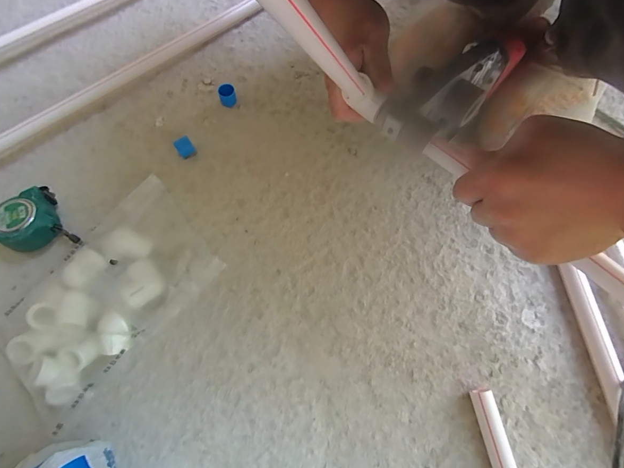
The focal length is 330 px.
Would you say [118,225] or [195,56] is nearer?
[118,225]

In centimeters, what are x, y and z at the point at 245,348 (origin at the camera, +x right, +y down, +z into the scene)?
(-7.1, 12.2, 35.3)

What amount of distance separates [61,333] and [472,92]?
0.493 meters

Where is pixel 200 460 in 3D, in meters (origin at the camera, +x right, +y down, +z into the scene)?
(-0.109, 0.220, 0.322)

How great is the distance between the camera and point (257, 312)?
36.7cm

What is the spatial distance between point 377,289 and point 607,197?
0.215 metres

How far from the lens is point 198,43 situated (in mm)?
500

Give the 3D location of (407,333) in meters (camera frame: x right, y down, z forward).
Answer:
(0.103, 0.108, 0.360)

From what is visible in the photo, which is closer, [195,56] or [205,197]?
[205,197]

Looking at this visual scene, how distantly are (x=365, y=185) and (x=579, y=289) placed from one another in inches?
10.27

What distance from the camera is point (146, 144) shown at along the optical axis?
0.442m

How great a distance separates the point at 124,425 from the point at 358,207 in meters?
0.346

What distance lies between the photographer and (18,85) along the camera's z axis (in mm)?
479

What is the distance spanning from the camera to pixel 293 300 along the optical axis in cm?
37.2

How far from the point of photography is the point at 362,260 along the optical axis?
1.269 feet

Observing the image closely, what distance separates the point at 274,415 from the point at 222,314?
117 millimetres

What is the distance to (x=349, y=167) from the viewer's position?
430 mm

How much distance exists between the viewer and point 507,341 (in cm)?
35.6

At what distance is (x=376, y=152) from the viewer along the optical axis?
439 mm

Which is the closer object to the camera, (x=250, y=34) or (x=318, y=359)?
(x=318, y=359)

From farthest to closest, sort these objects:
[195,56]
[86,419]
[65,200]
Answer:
[195,56]
[65,200]
[86,419]

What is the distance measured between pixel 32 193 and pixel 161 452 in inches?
12.54

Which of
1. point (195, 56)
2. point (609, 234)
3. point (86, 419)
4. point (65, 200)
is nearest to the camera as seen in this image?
point (609, 234)
